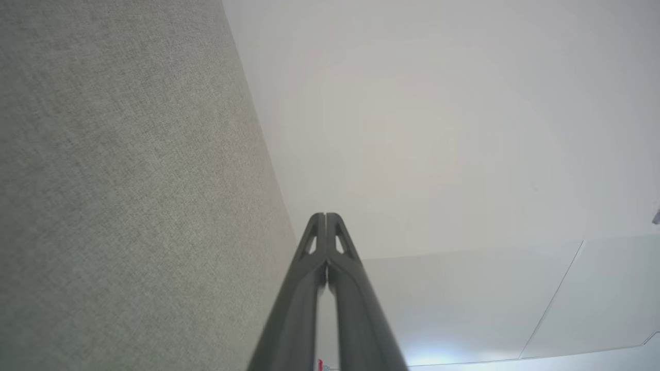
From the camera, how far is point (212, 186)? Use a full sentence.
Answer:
Point (212, 186) appears at a camera distance of 23.9 centimetres.
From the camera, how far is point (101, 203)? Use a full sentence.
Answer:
Point (101, 203) appears at a camera distance of 13.8 centimetres.
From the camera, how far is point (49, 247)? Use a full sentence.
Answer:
Point (49, 247) appears at a camera distance of 11.3 centimetres.
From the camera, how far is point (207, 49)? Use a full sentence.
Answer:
Point (207, 49) appears at a camera distance of 26.8 centimetres.
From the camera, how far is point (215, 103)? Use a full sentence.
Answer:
Point (215, 103) appears at a camera distance of 26.6 centimetres.
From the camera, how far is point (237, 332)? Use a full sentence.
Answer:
Point (237, 332) appears at a camera distance of 25.6 centimetres.
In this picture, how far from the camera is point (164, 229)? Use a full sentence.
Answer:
Point (164, 229) sits 17.8 centimetres from the camera.
